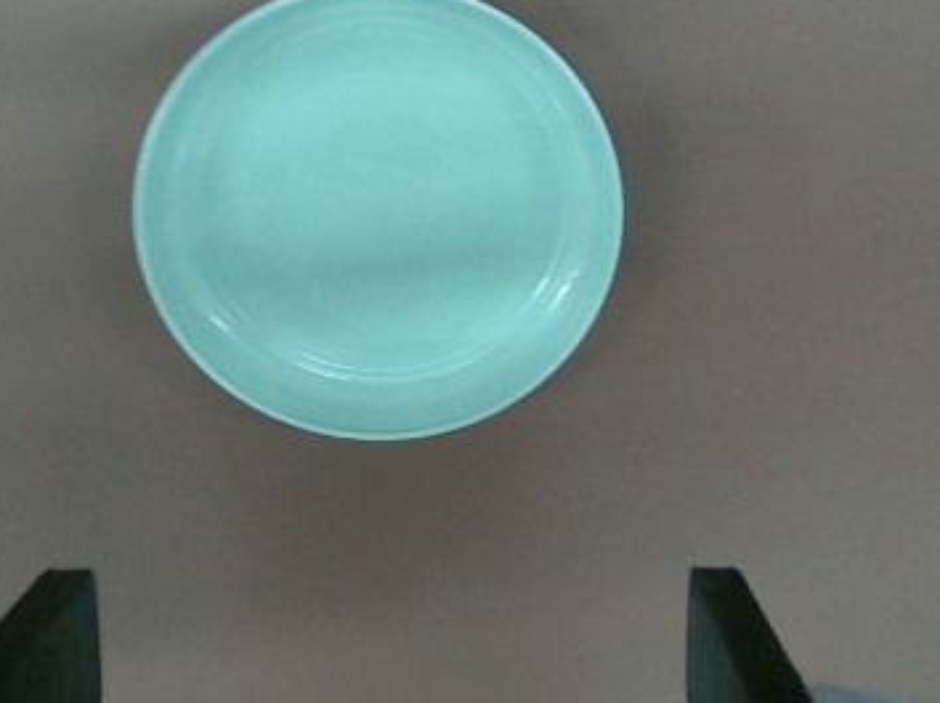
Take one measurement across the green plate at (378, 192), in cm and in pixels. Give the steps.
Physical size ≈ 19.7 cm
Opposite edges: (134, 210), (620, 210)
Size in pixels = 620 - 134 = 486 px
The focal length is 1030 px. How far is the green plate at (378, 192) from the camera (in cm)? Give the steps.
Depth = focal length × physical size / size in pixels = 1030 × 19.7 / 486 = 41.8 cm
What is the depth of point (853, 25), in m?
0.434
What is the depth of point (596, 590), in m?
0.511
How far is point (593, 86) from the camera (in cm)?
43.4
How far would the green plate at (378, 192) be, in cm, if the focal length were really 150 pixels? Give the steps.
Depth = focal length × physical size / size in pixels = 150 × 19.7 / 486 = 6.1 cm
